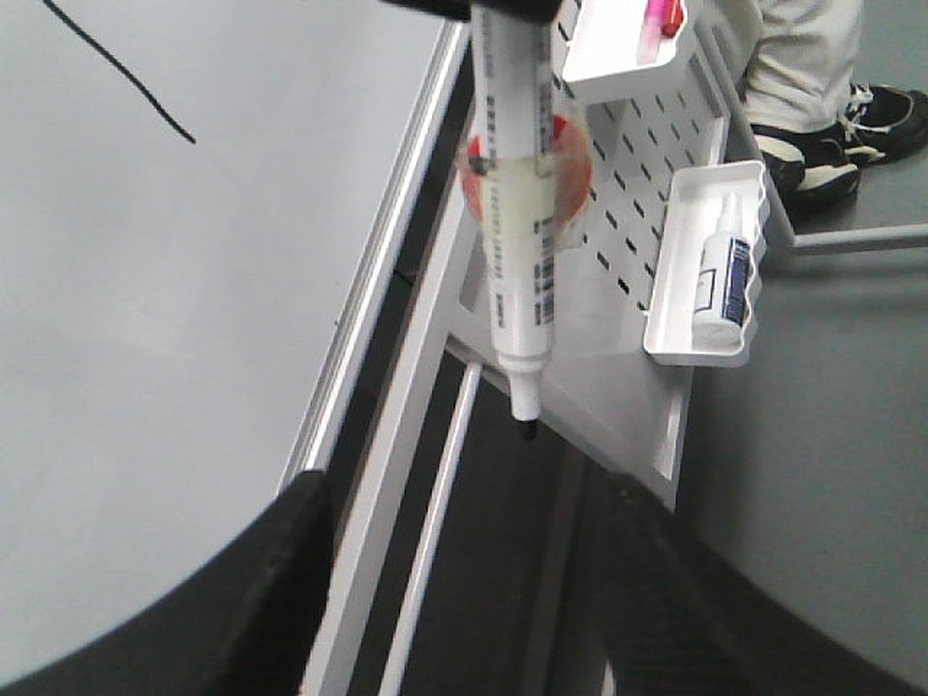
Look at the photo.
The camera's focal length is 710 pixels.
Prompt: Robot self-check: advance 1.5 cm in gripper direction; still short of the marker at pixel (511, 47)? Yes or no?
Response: Yes.

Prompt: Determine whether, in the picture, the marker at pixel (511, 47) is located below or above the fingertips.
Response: Above.

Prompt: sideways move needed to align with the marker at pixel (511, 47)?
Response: 0.9 cm right.

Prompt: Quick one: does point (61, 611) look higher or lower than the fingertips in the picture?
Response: Lower.

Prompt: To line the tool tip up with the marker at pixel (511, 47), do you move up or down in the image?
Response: Up.

